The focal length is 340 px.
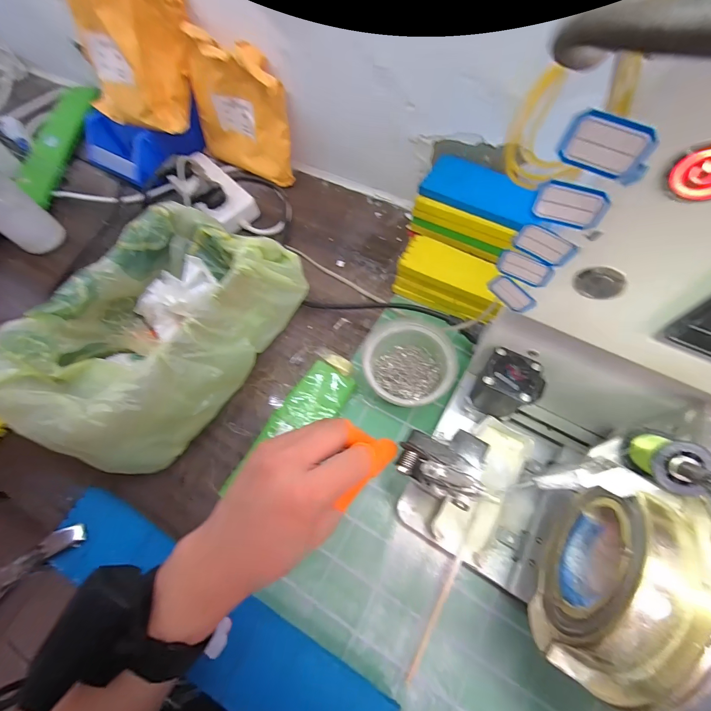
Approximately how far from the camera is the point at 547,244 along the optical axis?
0.167 m

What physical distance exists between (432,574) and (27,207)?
699mm

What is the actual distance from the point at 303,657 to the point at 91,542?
230 millimetres

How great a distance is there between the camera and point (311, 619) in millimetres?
306

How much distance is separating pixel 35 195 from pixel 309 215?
0.431m

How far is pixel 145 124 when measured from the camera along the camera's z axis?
489mm

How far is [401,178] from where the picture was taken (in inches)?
19.45

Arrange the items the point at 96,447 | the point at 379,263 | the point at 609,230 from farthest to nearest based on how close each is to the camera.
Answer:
the point at 379,263
the point at 96,447
the point at 609,230

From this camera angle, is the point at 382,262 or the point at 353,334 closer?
the point at 353,334

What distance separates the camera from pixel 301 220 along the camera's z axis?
52.0 cm

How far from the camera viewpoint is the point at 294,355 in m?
0.418

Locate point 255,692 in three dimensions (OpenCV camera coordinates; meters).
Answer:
(-0.081, 0.273, 0.272)

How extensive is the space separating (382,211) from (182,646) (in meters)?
0.539

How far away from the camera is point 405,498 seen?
1.074 feet

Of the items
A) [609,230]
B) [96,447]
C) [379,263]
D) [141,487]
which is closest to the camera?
[609,230]

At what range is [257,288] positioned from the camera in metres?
0.375

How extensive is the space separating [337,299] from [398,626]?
14.23 inches

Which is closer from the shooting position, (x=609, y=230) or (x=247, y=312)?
(x=609, y=230)

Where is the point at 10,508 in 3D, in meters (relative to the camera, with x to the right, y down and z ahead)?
(-0.897, 0.398, 0.874)

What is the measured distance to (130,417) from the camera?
30.5 centimetres

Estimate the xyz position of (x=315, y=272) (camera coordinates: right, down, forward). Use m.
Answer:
(-0.057, -0.116, 0.472)

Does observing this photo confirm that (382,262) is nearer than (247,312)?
No

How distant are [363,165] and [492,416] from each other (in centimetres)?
42.3
